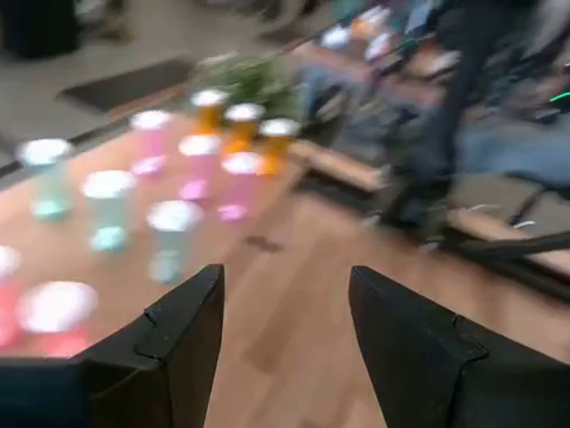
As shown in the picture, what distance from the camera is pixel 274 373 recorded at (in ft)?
1.35

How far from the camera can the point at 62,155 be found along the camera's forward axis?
276 millimetres

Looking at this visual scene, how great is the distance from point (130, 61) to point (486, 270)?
11.292 feet

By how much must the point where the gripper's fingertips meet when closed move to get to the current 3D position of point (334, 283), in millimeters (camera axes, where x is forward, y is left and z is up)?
(435, -65, -78)

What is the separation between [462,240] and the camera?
0.68 meters

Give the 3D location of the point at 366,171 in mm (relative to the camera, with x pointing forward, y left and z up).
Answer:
(825, -169, 89)

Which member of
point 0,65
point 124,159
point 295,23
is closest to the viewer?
point 124,159

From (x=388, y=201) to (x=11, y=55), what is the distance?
130.01 inches

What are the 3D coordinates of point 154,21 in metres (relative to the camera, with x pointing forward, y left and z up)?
(4.316, 1.496, 2.203)

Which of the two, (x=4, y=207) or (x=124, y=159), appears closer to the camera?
(x=4, y=207)

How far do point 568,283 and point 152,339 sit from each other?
30.96 inches

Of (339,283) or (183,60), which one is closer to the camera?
(339,283)

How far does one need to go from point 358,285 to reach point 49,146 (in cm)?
26.9

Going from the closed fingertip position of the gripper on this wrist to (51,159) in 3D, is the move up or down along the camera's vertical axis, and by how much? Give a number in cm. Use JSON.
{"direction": "up", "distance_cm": 6.0}

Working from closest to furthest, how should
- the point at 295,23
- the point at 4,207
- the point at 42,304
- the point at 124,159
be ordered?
the point at 42,304 < the point at 4,207 < the point at 124,159 < the point at 295,23

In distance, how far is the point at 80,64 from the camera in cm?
298.0

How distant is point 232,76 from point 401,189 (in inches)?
14.16

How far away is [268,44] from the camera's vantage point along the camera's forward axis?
4750 millimetres

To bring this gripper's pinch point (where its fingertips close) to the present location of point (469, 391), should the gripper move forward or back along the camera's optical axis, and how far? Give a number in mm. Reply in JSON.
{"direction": "back", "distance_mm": 49}

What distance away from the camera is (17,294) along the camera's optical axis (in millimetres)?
241

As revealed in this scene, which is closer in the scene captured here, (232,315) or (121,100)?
(232,315)

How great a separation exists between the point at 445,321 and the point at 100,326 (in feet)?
0.76

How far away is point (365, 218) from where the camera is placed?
0.70m

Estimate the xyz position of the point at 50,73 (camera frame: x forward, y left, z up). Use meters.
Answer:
(2.735, 1.745, 1.048)

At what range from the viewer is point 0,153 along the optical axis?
188.4 cm

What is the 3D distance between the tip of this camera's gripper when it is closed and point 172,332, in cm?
5.0

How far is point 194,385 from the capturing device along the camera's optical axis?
70mm
